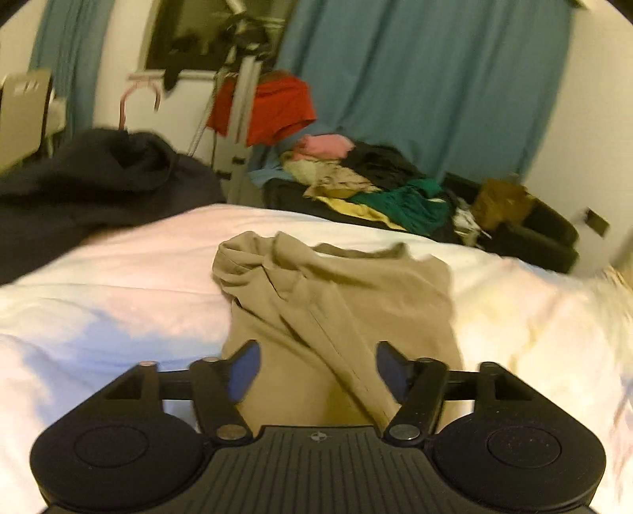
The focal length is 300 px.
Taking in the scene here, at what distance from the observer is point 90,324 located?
19.6 cm

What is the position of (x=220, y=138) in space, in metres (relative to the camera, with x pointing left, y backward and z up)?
(0.354, -0.906, 0.467)

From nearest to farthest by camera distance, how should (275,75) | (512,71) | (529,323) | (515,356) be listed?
(515,356), (529,323), (275,75), (512,71)

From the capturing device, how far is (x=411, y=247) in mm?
473

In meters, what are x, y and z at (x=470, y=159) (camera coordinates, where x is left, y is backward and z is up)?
(-0.883, -1.482, 0.660)

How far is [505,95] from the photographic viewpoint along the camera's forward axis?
123.7cm

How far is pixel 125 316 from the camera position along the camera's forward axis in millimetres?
219

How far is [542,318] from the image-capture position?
1.421 feet

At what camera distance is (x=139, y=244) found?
290 mm

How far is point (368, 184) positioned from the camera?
1080mm

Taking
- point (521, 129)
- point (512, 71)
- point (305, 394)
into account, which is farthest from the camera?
point (521, 129)

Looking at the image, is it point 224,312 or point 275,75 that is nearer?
point 224,312

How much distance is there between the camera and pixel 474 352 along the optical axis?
0.312 metres

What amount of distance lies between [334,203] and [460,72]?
3.627ft

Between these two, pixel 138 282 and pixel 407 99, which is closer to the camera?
pixel 138 282

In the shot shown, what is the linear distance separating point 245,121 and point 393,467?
3.511ft

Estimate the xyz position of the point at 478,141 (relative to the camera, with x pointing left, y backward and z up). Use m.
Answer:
(-0.924, -1.415, 0.764)

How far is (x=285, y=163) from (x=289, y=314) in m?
1.014

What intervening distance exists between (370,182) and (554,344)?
34.76 inches

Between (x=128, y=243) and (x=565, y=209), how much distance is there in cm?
194.4

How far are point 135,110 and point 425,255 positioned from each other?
1.561 m

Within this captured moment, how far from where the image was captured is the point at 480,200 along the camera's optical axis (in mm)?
1376
